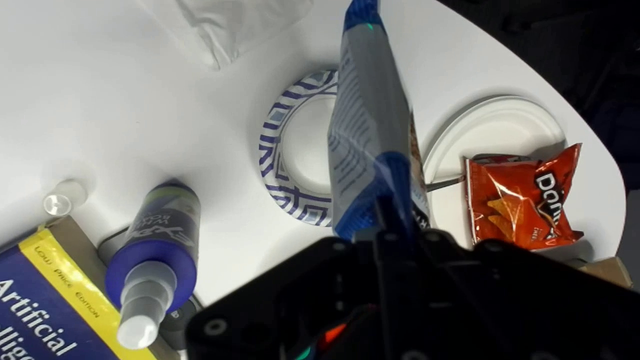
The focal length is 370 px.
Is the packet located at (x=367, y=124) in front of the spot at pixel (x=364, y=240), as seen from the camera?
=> no
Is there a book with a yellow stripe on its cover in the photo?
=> Yes, a book with a yellow stripe on its cover is at the lower left.
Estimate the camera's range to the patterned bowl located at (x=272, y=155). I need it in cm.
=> about 33.1 centimeters
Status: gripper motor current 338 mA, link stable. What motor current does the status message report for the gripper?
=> The status message reports a gripper motor current of 338 mA.
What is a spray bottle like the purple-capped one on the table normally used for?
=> It is normally used for spraying liquid, such as a cleaner, onto a surface.
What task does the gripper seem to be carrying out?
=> It seems to be moving a blue and white bag over a patterned plate or bowl, perhaps to place it there or pick it up.
